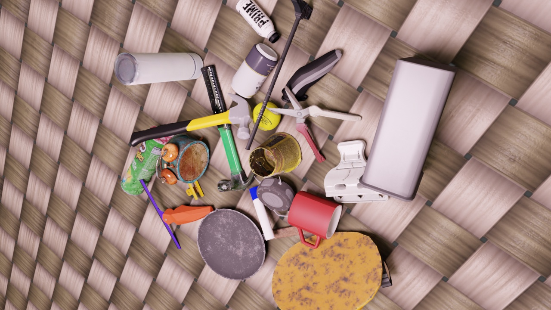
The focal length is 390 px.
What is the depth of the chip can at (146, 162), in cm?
110.9
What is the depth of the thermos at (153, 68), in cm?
89.5
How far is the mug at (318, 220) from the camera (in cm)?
90.5
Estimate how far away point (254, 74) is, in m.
0.860
